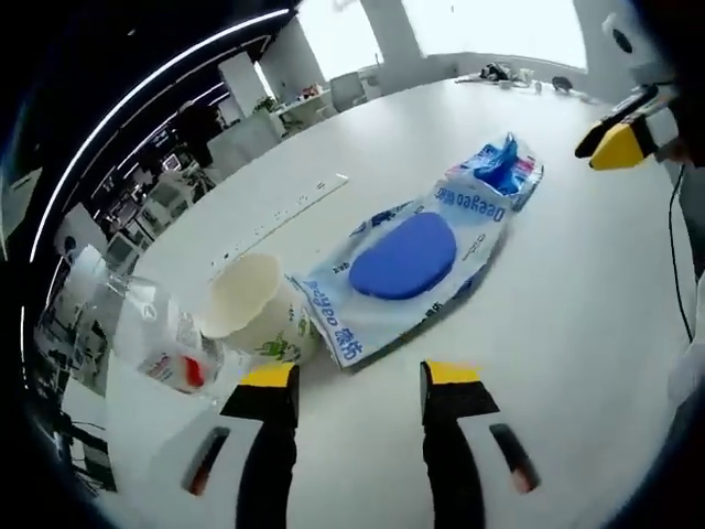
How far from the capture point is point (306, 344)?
165 mm

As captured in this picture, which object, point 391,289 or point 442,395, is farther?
point 391,289

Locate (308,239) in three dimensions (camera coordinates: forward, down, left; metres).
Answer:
(0.288, -0.029, 0.065)

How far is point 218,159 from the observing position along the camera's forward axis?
45.37 inches

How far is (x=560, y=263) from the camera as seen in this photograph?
154 millimetres

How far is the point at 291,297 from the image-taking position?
0.142 meters

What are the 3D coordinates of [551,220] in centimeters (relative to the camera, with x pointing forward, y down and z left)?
(18.6, -4.5, -20.7)

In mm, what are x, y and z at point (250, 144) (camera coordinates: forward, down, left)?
(1199, -730, 682)

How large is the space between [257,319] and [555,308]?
0.215 metres

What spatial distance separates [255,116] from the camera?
114.1cm

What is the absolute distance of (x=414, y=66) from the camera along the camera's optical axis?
105.4 cm

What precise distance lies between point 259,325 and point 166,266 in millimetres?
524

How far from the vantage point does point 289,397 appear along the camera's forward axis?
3.21 inches

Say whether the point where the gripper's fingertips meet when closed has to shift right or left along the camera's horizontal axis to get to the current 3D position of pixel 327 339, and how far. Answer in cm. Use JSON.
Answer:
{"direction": "left", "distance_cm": 2.2}

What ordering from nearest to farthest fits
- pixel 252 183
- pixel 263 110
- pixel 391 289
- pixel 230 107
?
pixel 391 289
pixel 252 183
pixel 263 110
pixel 230 107

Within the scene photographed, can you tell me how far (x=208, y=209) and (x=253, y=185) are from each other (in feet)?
0.575

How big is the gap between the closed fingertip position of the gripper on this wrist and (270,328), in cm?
5.3

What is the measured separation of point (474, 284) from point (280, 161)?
0.610m

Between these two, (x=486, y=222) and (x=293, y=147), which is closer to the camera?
(x=486, y=222)

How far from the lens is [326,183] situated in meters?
0.382

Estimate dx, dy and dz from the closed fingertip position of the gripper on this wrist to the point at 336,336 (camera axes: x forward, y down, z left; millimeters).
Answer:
(47, 6, 16)

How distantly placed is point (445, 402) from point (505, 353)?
0.093 metres

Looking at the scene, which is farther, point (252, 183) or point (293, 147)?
point (293, 147)

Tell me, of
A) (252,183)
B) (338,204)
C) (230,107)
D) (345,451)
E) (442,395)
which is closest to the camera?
(442,395)

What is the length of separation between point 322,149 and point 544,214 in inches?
20.01

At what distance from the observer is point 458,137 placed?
36.8cm

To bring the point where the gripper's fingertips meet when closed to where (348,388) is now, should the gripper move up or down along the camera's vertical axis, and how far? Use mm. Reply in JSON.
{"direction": "down", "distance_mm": 43}
